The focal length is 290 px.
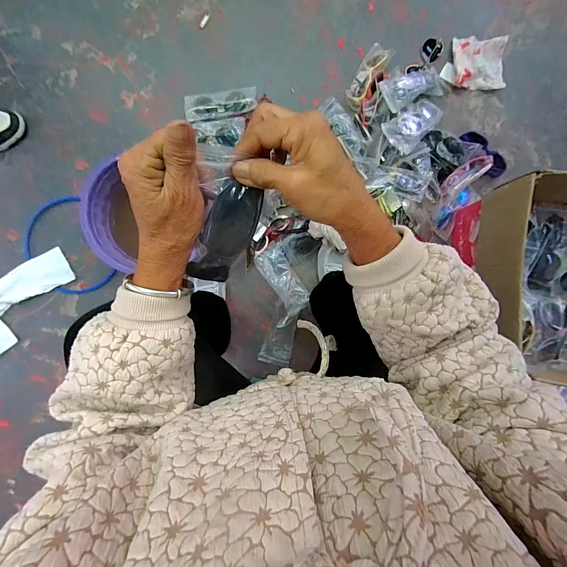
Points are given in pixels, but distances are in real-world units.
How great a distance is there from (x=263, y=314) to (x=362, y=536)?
652 mm

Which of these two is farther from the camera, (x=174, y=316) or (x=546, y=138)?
(x=546, y=138)

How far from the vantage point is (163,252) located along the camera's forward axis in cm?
22.9

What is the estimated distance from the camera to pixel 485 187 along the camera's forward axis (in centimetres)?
77.6

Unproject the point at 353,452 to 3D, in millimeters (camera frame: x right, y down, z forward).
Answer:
(41, 99, 169)

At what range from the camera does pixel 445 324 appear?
0.770 feet

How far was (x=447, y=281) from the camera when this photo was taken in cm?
23.0

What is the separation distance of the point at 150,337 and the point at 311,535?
0.587 feet

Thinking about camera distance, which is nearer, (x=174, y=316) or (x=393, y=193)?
(x=174, y=316)

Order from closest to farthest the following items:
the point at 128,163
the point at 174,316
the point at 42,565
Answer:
1. the point at 42,565
2. the point at 128,163
3. the point at 174,316

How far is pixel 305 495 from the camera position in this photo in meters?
0.144

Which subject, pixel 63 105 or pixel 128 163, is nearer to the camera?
pixel 128 163

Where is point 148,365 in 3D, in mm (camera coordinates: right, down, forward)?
(-113, 68, 241)

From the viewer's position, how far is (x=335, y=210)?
0.718 ft

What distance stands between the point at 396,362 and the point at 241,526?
0.670ft

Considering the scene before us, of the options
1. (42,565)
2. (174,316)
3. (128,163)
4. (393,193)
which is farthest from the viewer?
(393,193)

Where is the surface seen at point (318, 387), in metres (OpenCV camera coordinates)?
(0.030, 0.091, 0.251)

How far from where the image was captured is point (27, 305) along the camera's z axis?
765 mm

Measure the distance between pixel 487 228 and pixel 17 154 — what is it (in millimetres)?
1185

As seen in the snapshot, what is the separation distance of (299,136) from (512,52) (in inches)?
38.99

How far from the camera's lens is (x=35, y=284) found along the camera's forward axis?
0.760 meters

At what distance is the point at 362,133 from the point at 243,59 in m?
0.383

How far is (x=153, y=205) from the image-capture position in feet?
0.677
